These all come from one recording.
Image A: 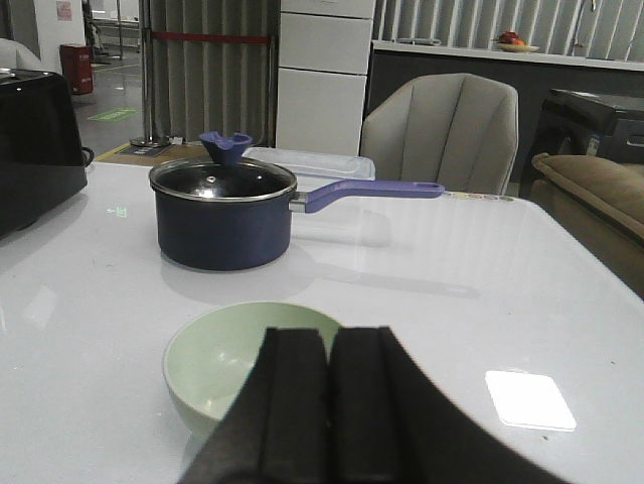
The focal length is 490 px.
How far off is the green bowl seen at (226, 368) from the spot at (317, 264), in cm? 23 cm
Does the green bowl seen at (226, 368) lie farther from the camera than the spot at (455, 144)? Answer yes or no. no
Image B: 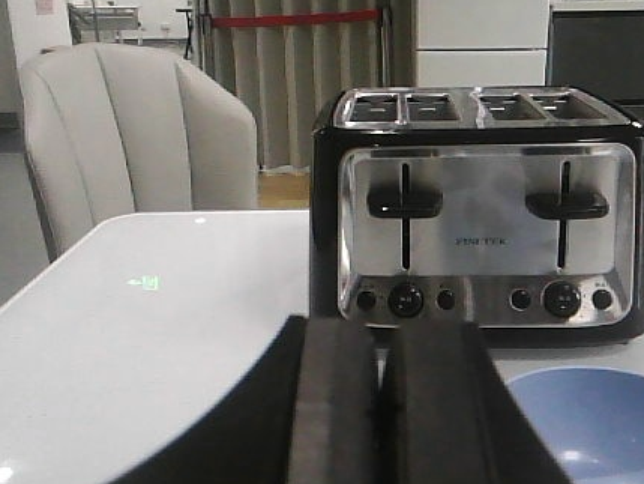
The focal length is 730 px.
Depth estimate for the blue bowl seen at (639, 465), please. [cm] 40 cm
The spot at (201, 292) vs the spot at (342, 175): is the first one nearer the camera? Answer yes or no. no
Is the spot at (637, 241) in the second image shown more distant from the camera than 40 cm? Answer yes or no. yes
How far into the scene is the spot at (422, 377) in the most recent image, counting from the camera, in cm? 10 cm
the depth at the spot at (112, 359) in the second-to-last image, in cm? 41 cm
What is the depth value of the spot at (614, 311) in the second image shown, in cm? 53 cm
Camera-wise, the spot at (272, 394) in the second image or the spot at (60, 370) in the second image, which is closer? the spot at (272, 394) in the second image
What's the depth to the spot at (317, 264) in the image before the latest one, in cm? 61 cm
